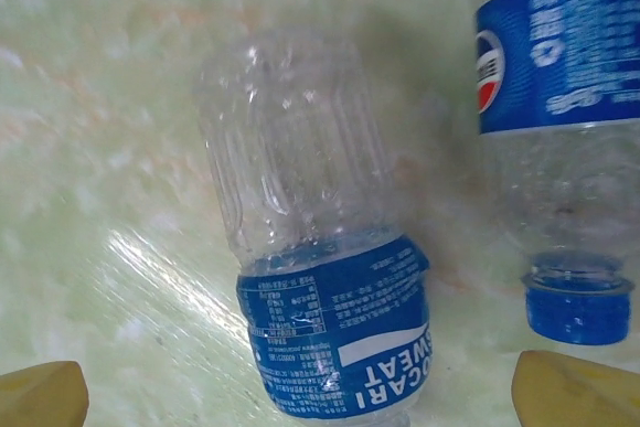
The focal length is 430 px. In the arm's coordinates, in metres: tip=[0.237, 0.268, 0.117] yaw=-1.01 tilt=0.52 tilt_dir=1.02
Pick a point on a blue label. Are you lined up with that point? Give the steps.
Blue label: pixel (342, 340)
Going straight down, the gripper lands at: (326, 335)
Gap right in the image ≈ 0.005 m
Gap up in the image ≈ -0.001 m
Image right, in the arm's axes = (cos(yaw), sin(yaw)) = (cos(-1.01), sin(-1.01)) = (0.532, -0.847)
Image up, in the arm's axes = (-sin(yaw), cos(yaw)) = (0.847, 0.532)
Move = gap right × image right + gap up × image up = 0.005 × (0.532, -0.847) + (-0.001) × (0.847, 0.532) = (0.002, -0.005) m
Target = tip + move = (0.237, 0.268) + (0.002, -0.005) = (0.239, 0.263) m
Distance to move = √(0.002² + (-0.005)²) = 0.005 m
Lined up (within 0.02 m)? 0.005 < 0.02, so yes
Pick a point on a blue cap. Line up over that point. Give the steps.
Blue cap: pixel (567, 316)
Going straight down, the gripper lands at: (326, 335)
Gap right in the image ≈ 0.074 m
Gap up in the image ≈ 0.001 m
Image right, in the arm's axes = (cos(yaw), sin(yaw)) = (cos(-1.01), sin(-1.01)) = (0.532, -0.847)
Image up, in the arm's axes = (-sin(yaw), cos(yaw)) = (0.847, 0.532)
Move = gap right × image right + gap up × image up = 0.074 × (0.532, -0.847) + 0.001 × (0.847, 0.532) = (0.040, -0.062) m
Target = tip + move = (0.237, 0.268) + (0.040, -0.062) = (0.277, 0.206) m
Distance to move = √(0.040² + (-0.062)²) = 0.074 m
Lined up already (within 0.02 m)? 0.074 ≥ 0.02, so no
